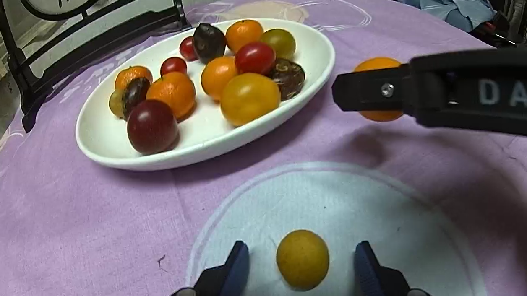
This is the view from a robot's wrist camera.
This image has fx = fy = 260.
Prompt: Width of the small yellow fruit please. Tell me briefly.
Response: Looks like 25 millimetres.

